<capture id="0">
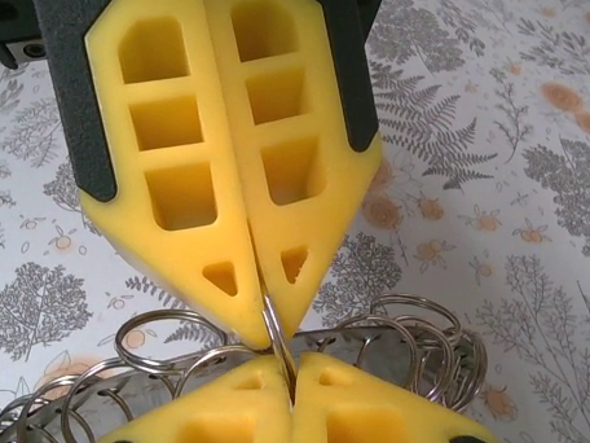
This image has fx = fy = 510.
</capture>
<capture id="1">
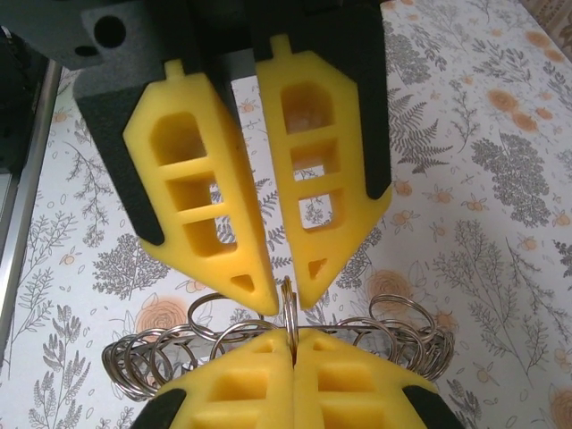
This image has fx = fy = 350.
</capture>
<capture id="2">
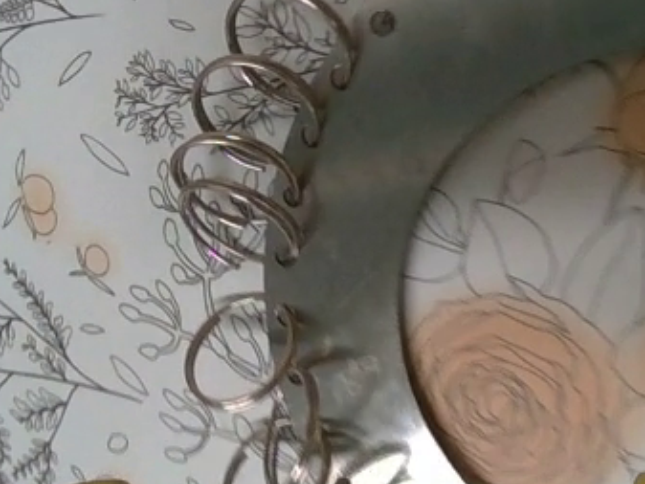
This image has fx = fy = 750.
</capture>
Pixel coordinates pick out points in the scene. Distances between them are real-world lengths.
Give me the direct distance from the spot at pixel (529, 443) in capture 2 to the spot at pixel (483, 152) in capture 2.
Approximately 2.0 inches

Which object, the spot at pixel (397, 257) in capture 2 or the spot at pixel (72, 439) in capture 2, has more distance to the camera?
The spot at pixel (72, 439) in capture 2

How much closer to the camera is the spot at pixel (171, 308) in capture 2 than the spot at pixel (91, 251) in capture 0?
6.4 inches

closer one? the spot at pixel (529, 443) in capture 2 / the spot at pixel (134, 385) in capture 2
The spot at pixel (529, 443) in capture 2

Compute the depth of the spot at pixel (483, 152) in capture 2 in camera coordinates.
Approximately 4.7 inches

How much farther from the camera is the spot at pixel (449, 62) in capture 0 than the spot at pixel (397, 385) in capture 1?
17.0 inches

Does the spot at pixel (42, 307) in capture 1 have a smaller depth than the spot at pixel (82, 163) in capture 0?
No

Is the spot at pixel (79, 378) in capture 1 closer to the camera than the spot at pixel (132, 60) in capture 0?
No

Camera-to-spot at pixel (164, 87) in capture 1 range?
Approximately 2.7 inches

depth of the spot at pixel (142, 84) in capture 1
Approximately 2.7 inches

